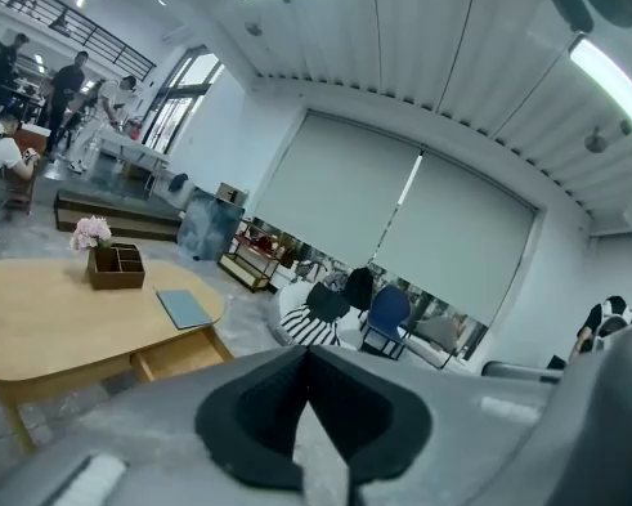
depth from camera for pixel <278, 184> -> ~262 cm
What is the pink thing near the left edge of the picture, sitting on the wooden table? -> A bunch of flowers
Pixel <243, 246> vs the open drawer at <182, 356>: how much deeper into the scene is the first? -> ~191 cm
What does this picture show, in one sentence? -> A tilted wide-angle view of a bright, white-walled room with a wooden table, large windows with their blinds down, some seating, and several people in the background.
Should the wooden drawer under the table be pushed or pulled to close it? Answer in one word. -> Pushed
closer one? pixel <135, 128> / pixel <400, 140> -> pixel <400, 140>
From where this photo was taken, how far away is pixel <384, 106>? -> ~201 cm
